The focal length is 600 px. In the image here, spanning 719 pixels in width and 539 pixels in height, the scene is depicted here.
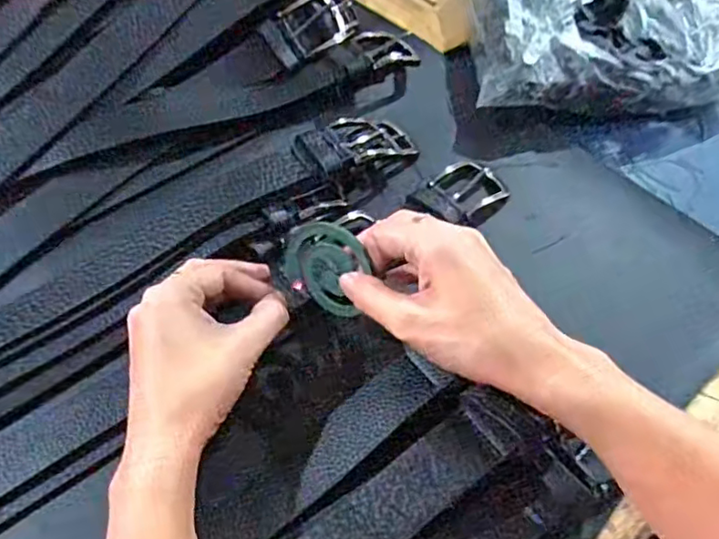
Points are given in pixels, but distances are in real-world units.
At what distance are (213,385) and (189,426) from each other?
0.02 meters

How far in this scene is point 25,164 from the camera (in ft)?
1.38

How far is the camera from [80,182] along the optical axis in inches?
16.91

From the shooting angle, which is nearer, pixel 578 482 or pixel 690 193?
pixel 578 482

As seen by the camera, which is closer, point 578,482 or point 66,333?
point 578,482

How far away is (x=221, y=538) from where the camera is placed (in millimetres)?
298

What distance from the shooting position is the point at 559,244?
1.491 ft

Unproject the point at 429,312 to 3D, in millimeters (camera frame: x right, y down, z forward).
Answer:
(34, 21, 294)

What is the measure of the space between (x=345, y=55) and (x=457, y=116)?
109 millimetres

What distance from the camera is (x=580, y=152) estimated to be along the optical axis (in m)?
0.49

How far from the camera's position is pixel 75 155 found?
432mm

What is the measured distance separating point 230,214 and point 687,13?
406 mm

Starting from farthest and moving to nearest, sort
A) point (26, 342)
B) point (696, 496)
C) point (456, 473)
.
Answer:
point (26, 342) → point (456, 473) → point (696, 496)

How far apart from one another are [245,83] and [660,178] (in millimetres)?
337

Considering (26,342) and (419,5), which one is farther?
(419,5)

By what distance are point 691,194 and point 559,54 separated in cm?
14.6

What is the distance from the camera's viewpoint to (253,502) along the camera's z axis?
311 millimetres

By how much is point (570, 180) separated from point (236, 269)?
0.27m

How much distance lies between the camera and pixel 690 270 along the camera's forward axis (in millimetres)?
429

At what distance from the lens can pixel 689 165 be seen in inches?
19.06

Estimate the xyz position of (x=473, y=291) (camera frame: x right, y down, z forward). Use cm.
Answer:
(5.4, 1.1, 29.1)

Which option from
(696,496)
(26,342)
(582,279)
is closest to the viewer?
(696,496)

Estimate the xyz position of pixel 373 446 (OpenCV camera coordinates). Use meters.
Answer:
(0.007, 0.096, 0.325)
